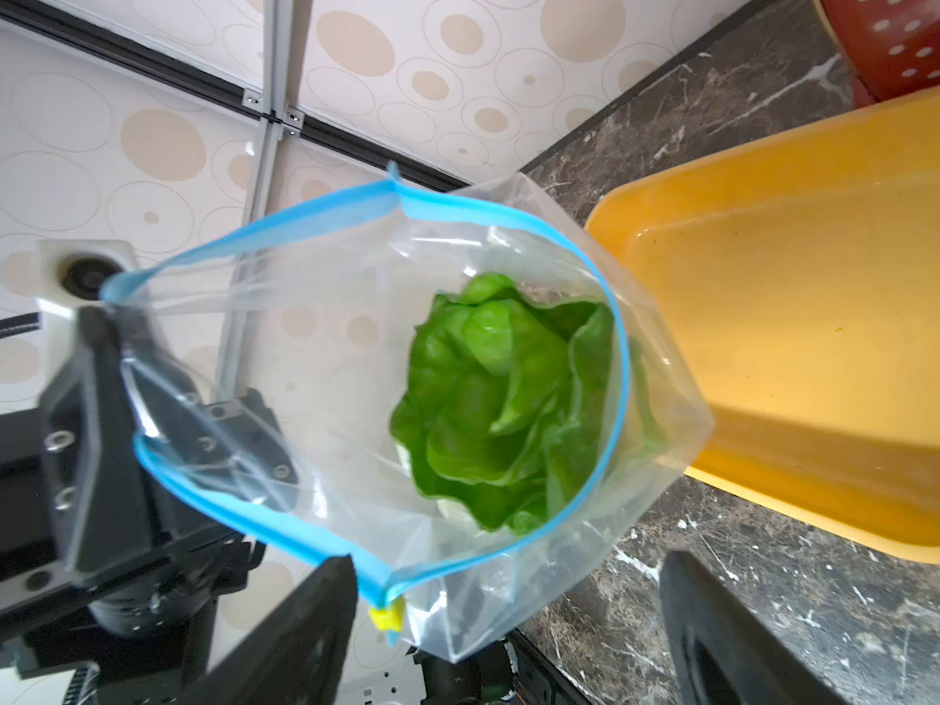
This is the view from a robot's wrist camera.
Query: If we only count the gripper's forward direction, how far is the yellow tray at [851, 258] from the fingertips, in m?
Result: 0.239 m
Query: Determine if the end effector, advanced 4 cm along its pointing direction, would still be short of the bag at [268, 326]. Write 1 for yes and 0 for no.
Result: 1
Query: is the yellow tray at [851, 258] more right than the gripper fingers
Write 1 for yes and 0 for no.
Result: 1
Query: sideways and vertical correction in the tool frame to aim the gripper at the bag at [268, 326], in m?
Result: left by 0.088 m, then up by 0.031 m
